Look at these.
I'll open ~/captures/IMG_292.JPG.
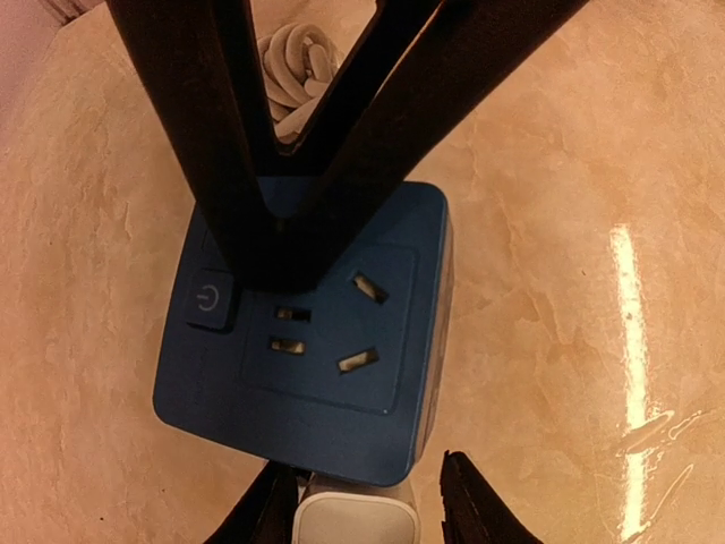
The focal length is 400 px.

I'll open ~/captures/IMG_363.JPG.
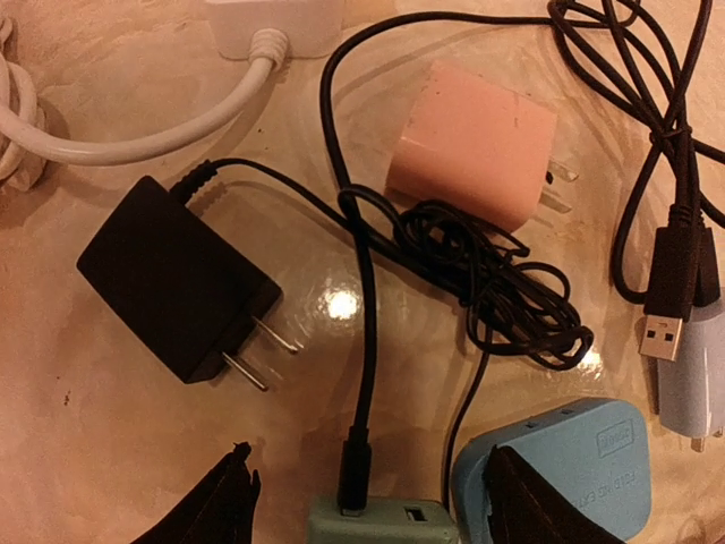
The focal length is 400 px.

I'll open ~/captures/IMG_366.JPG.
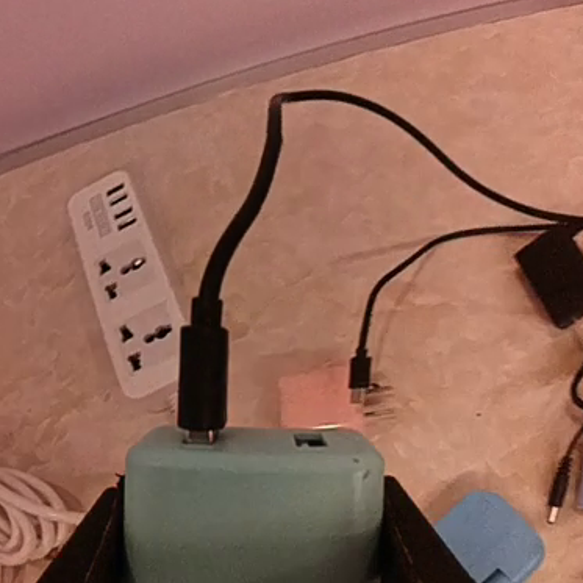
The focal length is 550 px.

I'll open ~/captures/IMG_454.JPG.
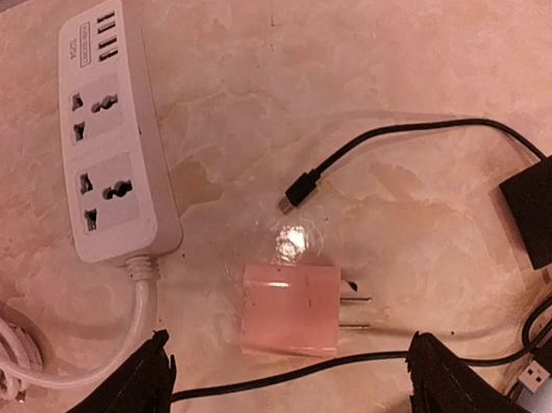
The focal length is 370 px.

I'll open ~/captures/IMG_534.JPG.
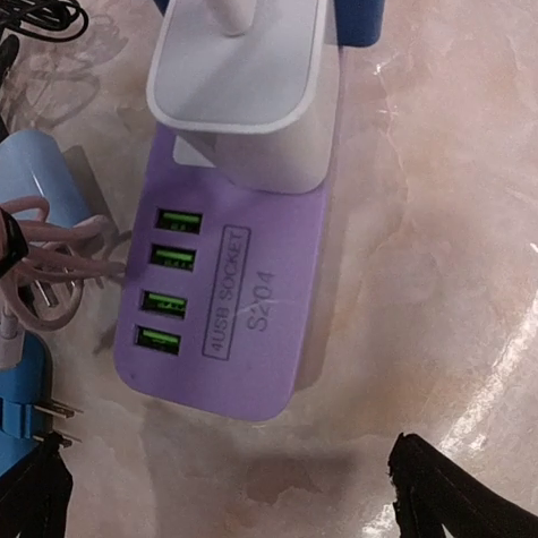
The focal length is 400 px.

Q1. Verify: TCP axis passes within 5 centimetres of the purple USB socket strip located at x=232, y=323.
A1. Yes.

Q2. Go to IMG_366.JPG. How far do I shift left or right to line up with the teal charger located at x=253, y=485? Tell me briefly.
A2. Maybe 0.1 centimetres right.

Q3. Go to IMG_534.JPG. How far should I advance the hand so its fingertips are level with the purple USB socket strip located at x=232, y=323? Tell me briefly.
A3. Approx. 1.7 centimetres.

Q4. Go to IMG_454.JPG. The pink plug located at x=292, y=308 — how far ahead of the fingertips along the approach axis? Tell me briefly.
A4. That'd be 4.6 centimetres.

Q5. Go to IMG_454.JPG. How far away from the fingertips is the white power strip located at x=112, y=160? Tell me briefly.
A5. 12.9 centimetres in a straight line.

